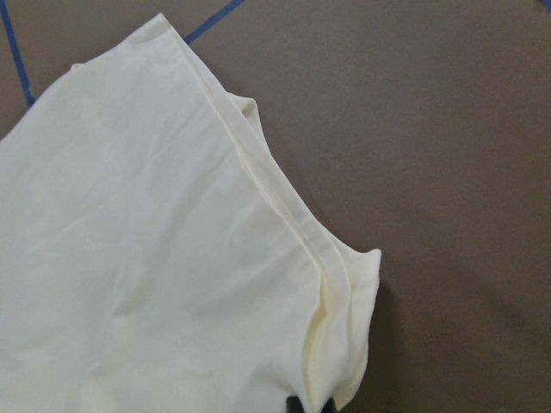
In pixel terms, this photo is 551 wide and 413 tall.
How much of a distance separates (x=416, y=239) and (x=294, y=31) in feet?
0.647

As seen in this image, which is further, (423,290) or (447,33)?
(447,33)

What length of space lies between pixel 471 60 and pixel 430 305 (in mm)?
165

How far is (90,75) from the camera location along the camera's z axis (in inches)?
15.19

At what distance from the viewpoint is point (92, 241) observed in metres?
0.324

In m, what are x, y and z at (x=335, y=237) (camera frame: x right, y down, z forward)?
(0.037, 0.021, 0.251)

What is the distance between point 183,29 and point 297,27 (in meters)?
0.117

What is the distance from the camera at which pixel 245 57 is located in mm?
337

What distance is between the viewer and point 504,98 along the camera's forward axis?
0.252 meters

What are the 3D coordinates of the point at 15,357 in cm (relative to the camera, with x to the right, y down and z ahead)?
(-20.6, 12.0, 31.2)

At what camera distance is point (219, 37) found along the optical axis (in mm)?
356

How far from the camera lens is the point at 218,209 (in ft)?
0.908

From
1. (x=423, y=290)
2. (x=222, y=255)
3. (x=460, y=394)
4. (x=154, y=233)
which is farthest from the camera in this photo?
(x=154, y=233)

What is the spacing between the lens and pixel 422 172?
25.5 centimetres

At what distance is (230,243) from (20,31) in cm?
42.2

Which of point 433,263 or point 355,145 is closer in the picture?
point 433,263

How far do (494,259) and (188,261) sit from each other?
18.9 centimetres

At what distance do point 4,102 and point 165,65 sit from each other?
21.9 cm

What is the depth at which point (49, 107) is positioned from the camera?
0.389 metres

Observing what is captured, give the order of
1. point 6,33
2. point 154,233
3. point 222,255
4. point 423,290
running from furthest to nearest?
point 6,33
point 154,233
point 222,255
point 423,290

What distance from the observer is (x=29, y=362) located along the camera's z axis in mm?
306

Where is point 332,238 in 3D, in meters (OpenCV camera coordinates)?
(0.035, 0.021, 0.248)

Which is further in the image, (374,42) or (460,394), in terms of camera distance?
(374,42)
